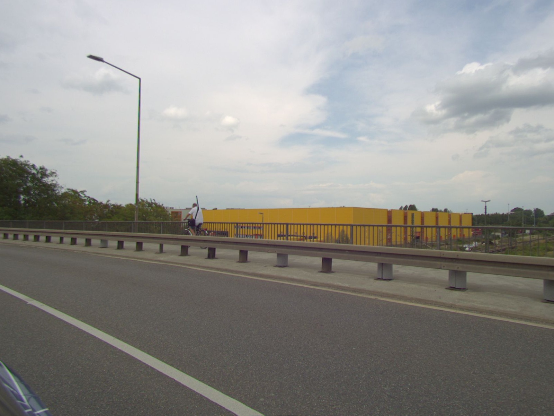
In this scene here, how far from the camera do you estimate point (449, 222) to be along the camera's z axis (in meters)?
8.35

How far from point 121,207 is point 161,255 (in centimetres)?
4795

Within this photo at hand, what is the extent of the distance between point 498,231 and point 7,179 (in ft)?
149

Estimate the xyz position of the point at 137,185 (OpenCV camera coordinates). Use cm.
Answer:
(-727, -114, 1829)

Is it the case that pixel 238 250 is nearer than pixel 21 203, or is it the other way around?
pixel 238 250

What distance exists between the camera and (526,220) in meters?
7.31

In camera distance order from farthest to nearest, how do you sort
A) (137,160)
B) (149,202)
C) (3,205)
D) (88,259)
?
1. (149,202)
2. (3,205)
3. (137,160)
4. (88,259)

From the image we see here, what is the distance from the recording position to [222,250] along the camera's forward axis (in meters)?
10.8

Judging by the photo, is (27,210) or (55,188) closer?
(27,210)

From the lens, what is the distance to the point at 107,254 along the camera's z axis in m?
10.7

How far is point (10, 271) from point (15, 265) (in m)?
1.32

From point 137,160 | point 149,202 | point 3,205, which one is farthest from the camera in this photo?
point 149,202

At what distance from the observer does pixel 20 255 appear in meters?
11.0

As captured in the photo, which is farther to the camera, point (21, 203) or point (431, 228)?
point (21, 203)

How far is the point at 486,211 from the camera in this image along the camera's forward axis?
146 ft

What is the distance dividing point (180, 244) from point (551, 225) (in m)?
11.1

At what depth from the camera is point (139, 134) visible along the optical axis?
1843cm

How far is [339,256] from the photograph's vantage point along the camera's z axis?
30.0 ft

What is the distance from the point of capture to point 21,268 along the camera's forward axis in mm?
8356

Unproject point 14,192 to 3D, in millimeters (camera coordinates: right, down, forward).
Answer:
(-27463, -1570, 37102)

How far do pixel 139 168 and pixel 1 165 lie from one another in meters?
29.5

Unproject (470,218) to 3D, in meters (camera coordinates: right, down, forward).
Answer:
(4.59, 0.25, 8.05)

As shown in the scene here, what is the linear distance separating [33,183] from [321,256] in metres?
40.7
